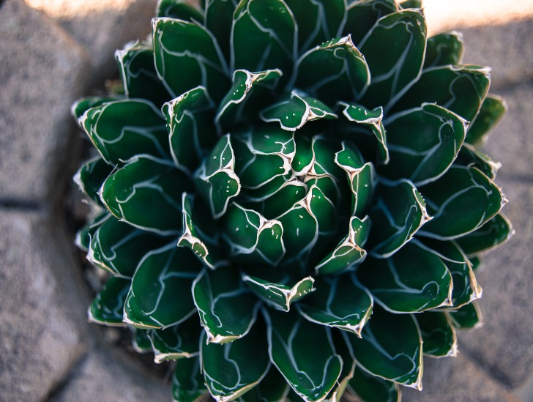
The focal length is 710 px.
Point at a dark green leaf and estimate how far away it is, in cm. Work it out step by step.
Location: (448, 90)
Opposite edges: (393, 99), (488, 84)
Size in pixels = sqrt((488 - 393)^2 + (99 - 84)^2) = 96 px
Actual size ≈ 6.9 cm
Depth = focal length * actual size / size in pixels = 710 * 6.9 / 96 = 51.0 cm
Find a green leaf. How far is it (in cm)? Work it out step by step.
Location: (393, 55)
Opposite edges: (374, 107), (409, 9)
Size in pixels = sqrt((409 - 374)^2 + (107 - 9)^2) = 104 px
Actual size ≈ 7.4 cm
Depth = focal length * actual size / size in pixels = 710 * 7.4 / 104 = 50.5 cm
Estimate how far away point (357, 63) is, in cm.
49.6
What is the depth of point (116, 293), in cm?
51.3
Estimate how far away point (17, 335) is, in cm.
53.5
